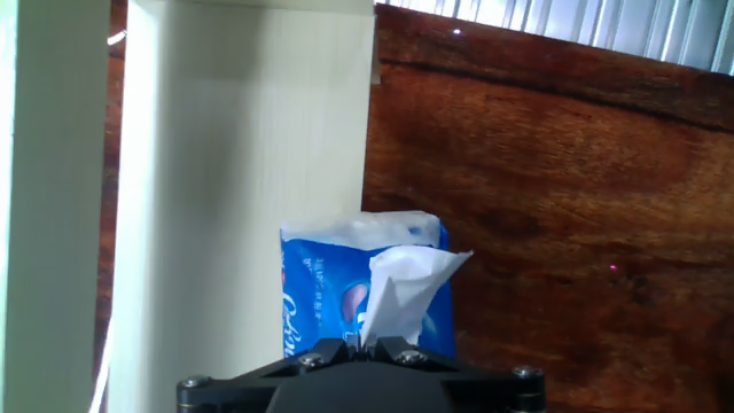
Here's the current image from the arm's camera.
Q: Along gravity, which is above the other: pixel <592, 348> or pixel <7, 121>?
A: pixel <7, 121>
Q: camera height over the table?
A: around 61.0 cm
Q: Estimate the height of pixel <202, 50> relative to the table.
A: around 26.1 cm
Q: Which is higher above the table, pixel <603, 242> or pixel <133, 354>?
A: pixel <133, 354>
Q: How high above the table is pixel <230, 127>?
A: around 26.1 cm
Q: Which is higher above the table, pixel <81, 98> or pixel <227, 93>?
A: pixel <81, 98>
